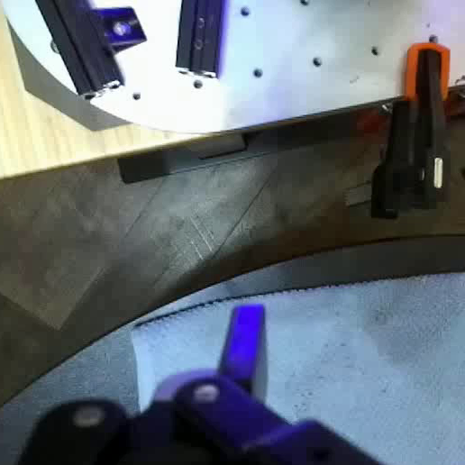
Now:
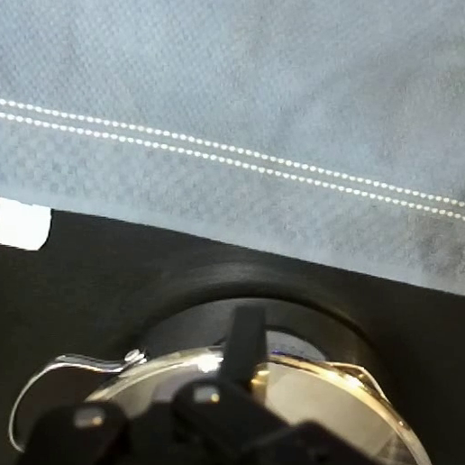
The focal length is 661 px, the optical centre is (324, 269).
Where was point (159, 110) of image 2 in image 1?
out of view
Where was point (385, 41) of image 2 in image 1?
out of view
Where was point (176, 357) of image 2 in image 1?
out of view
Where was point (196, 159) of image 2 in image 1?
out of view
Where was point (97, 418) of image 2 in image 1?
on the gripper
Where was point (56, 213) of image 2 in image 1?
out of view
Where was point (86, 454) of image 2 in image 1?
on the gripper
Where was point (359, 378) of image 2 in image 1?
out of view
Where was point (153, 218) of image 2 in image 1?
out of view
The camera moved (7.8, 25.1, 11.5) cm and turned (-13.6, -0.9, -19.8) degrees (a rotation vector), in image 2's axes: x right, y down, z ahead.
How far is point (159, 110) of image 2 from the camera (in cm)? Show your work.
In image 1: out of view, so can't triangulate
Estimated depth ≈ 43.7 cm
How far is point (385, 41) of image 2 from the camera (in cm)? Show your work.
In image 1: out of view, so can't triangulate
Estimated depth ≈ 42.5 cm
